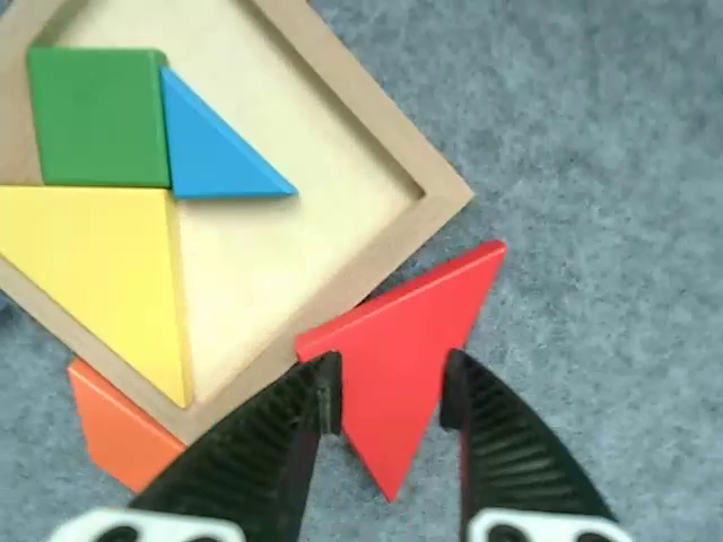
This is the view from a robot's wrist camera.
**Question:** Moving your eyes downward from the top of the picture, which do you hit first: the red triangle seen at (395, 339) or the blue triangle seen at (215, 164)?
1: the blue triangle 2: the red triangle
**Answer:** 1

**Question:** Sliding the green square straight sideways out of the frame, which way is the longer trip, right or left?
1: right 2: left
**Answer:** 1

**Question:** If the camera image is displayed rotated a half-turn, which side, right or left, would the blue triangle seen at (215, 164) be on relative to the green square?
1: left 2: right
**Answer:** 1

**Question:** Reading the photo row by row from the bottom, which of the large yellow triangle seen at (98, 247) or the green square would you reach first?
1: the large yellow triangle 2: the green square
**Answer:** 1

